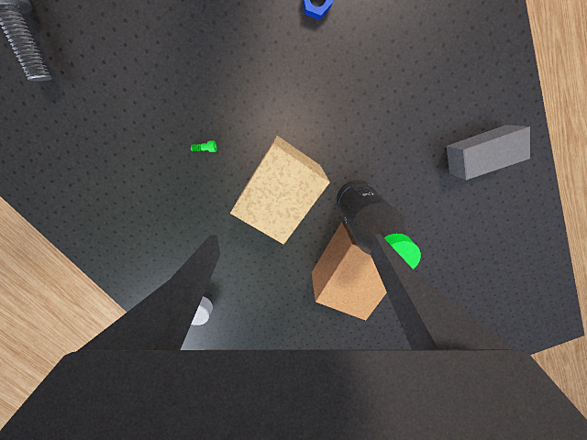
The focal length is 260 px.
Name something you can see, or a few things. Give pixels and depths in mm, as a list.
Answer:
- block [489, 151]: 276 mm
- bottle [375, 219]: 222 mm
- bolt [204, 147]: 293 mm
- cylinder [203, 312]: 372 mm
- box [281, 191]: 240 mm

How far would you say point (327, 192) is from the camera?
0.327 meters

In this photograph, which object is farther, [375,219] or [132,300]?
[132,300]

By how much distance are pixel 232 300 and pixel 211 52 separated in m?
0.319

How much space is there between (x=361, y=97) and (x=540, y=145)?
225mm

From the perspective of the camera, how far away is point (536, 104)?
11.44 inches

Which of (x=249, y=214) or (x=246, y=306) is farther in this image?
(x=246, y=306)

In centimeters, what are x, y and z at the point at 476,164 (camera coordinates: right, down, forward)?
(19.9, -6.0, 28.1)

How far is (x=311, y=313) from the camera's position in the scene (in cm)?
40.4

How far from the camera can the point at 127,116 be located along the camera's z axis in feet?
0.945

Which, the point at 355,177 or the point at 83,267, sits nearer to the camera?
the point at 355,177

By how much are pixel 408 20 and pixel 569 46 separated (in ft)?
3.178

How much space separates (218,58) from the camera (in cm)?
26.8

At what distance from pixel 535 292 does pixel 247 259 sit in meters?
0.439

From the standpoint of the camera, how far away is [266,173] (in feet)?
0.767

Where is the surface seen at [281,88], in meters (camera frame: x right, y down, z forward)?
(-0.013, -0.142, 0.280)

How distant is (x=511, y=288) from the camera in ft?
1.283

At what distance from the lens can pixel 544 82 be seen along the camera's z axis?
0.834 meters
